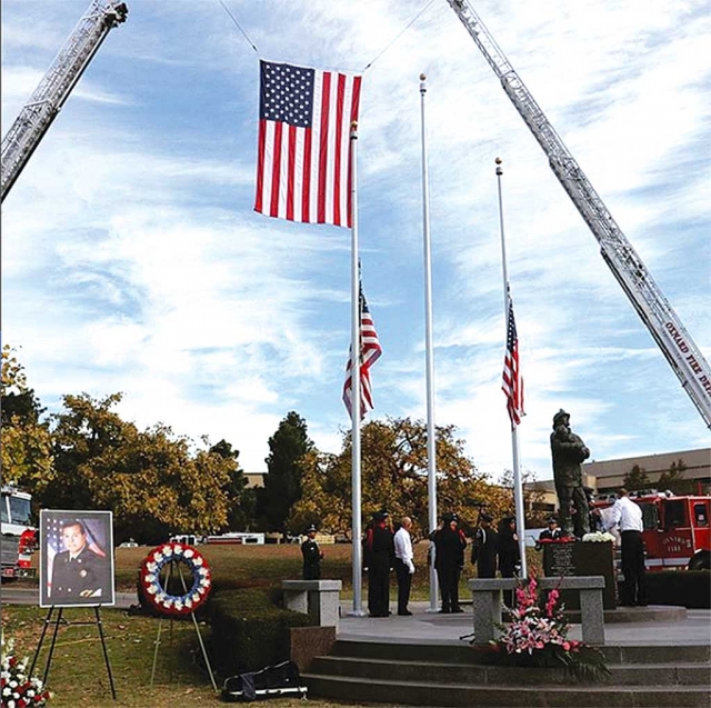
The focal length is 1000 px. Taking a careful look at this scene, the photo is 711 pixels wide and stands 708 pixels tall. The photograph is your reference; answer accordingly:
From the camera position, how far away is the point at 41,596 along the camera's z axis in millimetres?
12656

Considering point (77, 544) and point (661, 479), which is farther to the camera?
point (661, 479)

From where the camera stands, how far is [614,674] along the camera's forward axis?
456 inches

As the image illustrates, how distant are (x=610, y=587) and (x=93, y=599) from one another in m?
8.29

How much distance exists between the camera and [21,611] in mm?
20484

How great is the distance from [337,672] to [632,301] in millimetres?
23892

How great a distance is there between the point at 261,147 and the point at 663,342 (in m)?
19.7

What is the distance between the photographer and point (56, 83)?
38.3 metres

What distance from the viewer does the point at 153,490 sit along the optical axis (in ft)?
134

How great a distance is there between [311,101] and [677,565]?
1861 centimetres

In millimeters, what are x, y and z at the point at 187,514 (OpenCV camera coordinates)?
(-6992, 6646, 41531)

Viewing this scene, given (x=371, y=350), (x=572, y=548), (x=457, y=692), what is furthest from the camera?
(x=371, y=350)

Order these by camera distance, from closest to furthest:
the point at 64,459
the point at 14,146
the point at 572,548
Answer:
the point at 572,548 < the point at 14,146 < the point at 64,459

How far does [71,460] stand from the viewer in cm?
4497

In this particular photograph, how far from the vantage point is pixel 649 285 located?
3444cm

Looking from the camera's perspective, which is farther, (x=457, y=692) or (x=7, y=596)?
(x=7, y=596)

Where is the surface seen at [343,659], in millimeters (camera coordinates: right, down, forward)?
(-154, 4042, 13227)

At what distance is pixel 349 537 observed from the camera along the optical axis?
1761 inches

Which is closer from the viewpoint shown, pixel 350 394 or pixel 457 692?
pixel 457 692

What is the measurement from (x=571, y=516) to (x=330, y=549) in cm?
3151

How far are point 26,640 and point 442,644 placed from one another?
26.8 feet

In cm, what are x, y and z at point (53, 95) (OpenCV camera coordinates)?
(-1159, -994, 3841)

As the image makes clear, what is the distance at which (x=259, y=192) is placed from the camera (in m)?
18.1
